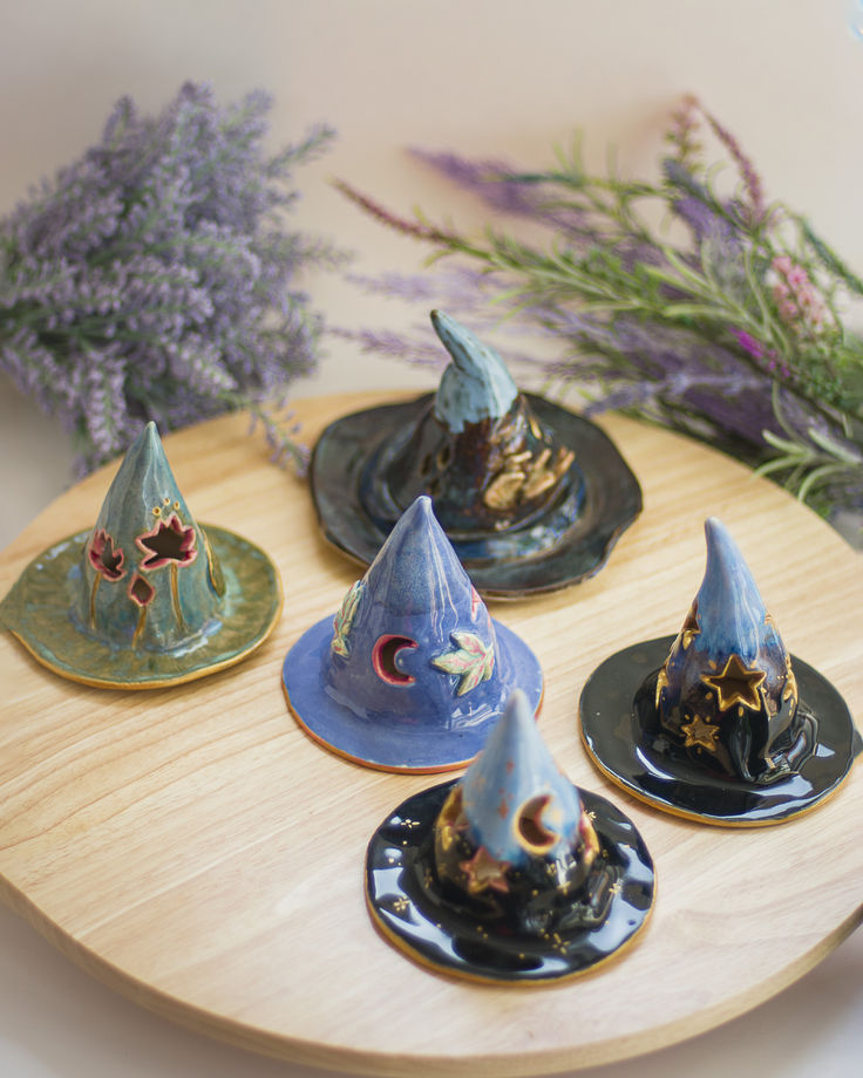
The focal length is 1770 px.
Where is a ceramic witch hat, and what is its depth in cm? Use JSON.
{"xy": [478, 475], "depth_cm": 76.2}
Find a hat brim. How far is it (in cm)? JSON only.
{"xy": [478, 560], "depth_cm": 75.6}
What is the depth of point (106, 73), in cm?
95.3
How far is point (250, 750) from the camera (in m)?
0.680
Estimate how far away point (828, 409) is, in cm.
85.1
